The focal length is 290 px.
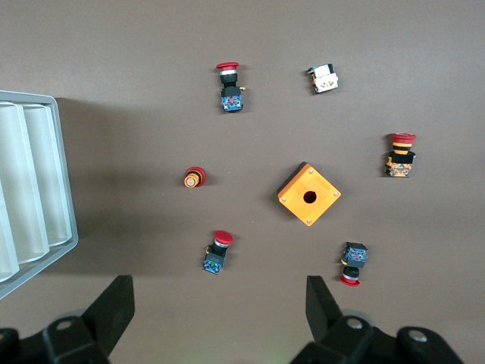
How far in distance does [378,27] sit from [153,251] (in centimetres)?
57.4

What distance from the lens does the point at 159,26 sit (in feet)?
1.620

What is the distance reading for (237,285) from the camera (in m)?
0.598

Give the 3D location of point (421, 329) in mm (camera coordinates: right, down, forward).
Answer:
(61, 50, 101)

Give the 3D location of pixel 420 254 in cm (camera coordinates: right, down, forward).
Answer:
(34.4, 13.5, 57.2)

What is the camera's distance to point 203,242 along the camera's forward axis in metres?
0.579

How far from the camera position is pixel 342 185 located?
0.546 m

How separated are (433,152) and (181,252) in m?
0.507

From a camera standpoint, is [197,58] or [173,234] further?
[173,234]

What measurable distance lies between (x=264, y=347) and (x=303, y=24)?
0.638m

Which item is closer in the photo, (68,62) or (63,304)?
(68,62)

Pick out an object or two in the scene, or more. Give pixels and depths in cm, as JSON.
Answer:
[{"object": "orange cube", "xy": [308, 196], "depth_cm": 50.0}]

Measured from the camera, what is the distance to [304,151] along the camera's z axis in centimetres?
53.3

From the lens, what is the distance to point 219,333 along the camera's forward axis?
625 mm

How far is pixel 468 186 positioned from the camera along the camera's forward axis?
21.20 inches

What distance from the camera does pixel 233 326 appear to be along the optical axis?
2.036 ft

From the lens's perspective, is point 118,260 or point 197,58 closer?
point 197,58

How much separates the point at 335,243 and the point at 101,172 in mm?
468
